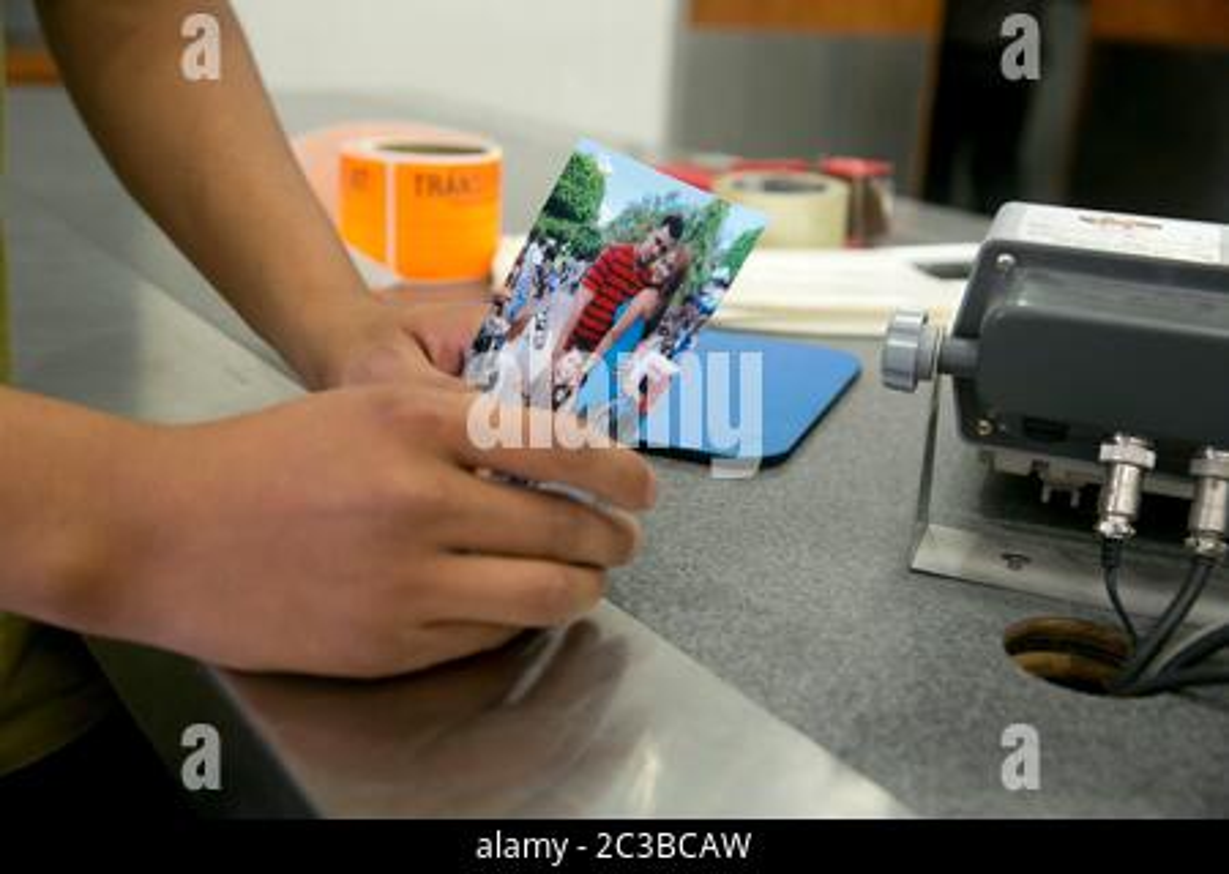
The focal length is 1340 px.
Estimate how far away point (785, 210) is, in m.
1.058
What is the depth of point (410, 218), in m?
0.986
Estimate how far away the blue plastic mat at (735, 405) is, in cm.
75.4
